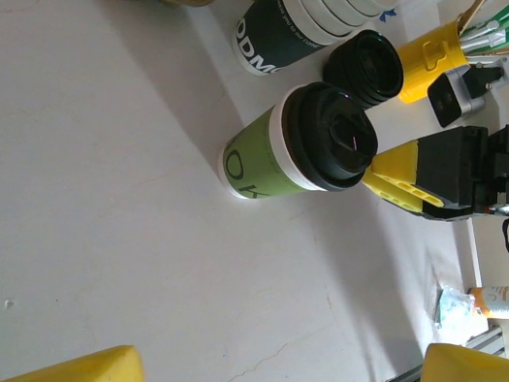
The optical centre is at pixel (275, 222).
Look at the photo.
What is the position of the cup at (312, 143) relative to the gripper's fingertip point, as x, y, z in centimeters with camera axes x right, y up, z forward?
[2.6, 9.4, 19.0]
Work out the vector from the gripper's fingertips to the black lid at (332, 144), giving x, y, z in centimeters along the camera axes x right, y up, z forward.
[4.1, 9.4, 19.8]
